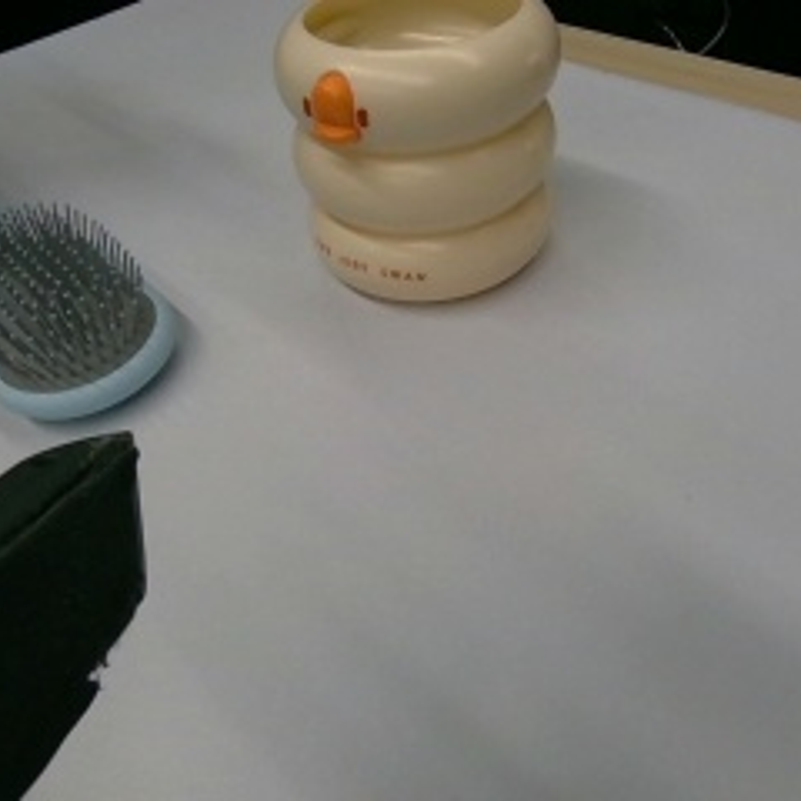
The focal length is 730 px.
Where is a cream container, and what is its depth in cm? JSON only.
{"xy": [415, 78], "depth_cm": 23.0}
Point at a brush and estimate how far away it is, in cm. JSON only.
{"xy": [58, 318], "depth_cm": 26.3}
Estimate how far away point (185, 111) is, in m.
0.448
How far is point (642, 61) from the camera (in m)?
0.491
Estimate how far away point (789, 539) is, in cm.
21.1
